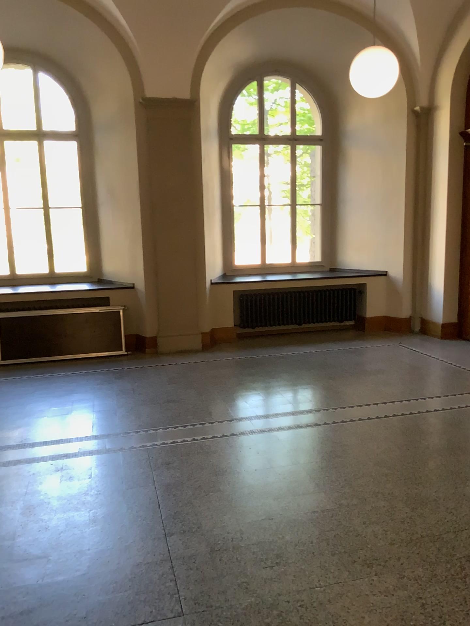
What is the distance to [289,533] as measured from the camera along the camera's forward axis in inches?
109

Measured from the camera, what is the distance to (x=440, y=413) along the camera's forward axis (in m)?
4.42

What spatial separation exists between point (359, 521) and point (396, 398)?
7.03 feet

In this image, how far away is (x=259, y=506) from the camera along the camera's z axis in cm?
305

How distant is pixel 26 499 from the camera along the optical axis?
321cm

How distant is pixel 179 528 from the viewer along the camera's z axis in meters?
2.85

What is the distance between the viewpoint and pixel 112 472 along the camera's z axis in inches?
139

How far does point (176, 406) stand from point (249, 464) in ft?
4.70

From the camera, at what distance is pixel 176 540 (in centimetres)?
274

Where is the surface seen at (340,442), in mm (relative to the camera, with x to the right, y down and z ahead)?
(800, 1028, 3920)

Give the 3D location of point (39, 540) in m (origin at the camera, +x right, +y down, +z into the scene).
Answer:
(-1.04, 1.25, 2.78)

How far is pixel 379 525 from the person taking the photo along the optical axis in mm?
2830

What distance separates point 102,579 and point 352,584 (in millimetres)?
1160

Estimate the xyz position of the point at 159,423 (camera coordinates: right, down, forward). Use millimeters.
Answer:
(-638, 998, 4441)

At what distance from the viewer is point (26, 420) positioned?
14.7 ft
